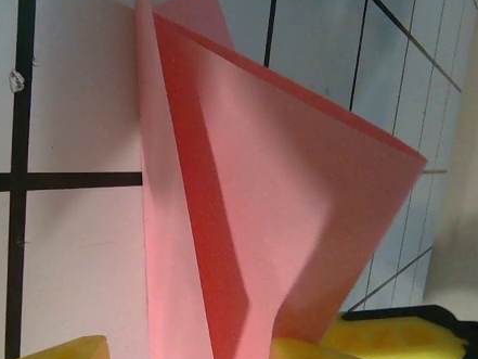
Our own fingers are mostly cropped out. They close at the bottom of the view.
Input: What is the two-direction offset between the gripper axis and the paper at pixel [275, 192]? Answer in a sentence.
Output: Correction is 1.7 centimetres to the right and 3.6 centimetres up.
Input: how far forward must the claw go to be level with the paper at pixel [275, 192]
Tell me briefly.
Output: 0.8 centimetres in the pointing direction.
